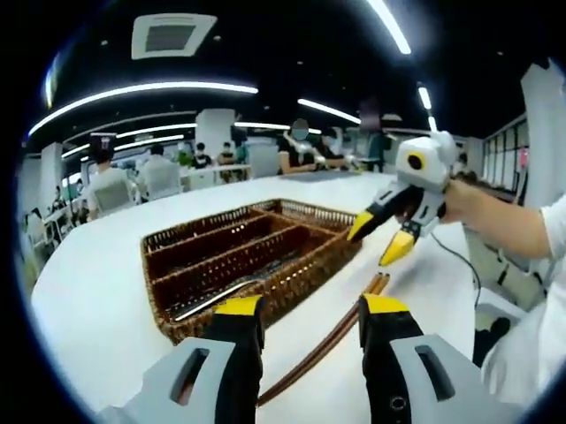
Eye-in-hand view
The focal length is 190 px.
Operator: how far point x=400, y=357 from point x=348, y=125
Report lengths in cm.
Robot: 465.6 cm
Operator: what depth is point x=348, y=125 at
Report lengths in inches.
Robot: 157.1 in
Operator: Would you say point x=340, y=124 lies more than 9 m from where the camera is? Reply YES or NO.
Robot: NO
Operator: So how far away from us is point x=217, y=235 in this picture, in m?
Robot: 0.287 m
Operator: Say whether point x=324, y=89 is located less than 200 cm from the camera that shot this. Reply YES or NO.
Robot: NO
